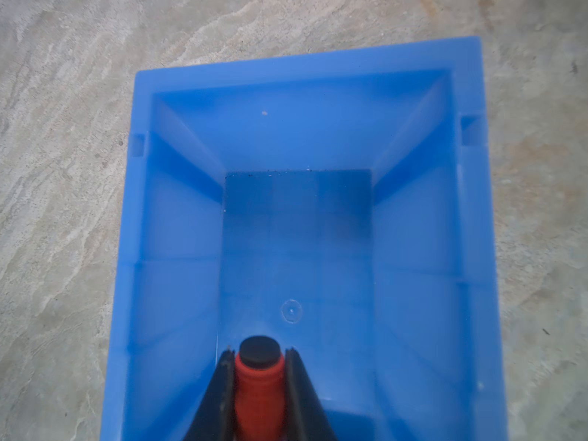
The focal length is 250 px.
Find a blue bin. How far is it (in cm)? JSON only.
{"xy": [308, 225], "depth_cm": 20.8}
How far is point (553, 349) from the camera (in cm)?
17.2
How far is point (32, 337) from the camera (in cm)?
24.2
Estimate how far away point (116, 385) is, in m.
0.115
